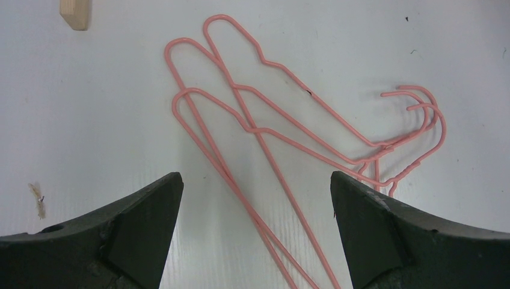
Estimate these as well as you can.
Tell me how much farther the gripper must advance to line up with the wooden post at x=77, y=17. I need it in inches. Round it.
6 inches
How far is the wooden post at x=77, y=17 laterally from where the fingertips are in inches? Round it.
6 inches left
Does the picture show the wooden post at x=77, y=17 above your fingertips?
yes
